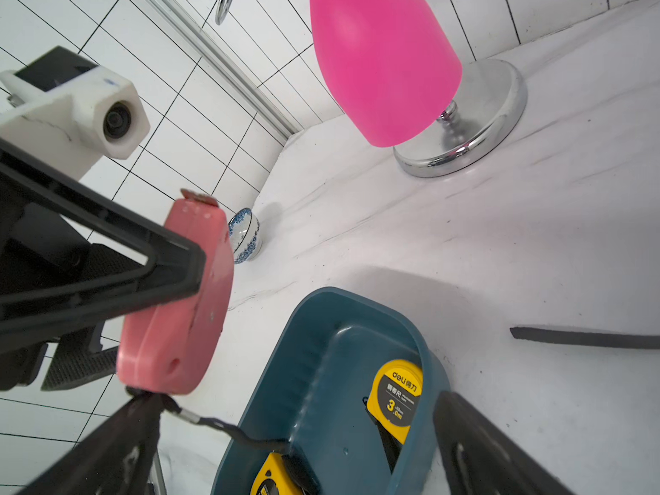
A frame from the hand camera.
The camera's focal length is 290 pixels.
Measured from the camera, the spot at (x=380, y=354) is 0.298 m away.
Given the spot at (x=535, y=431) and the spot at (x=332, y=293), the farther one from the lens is the spot at (x=332, y=293).
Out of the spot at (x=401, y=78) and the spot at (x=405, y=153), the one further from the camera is the spot at (x=405, y=153).
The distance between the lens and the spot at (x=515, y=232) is 0.274 m.
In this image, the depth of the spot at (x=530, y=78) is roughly 0.340 m.
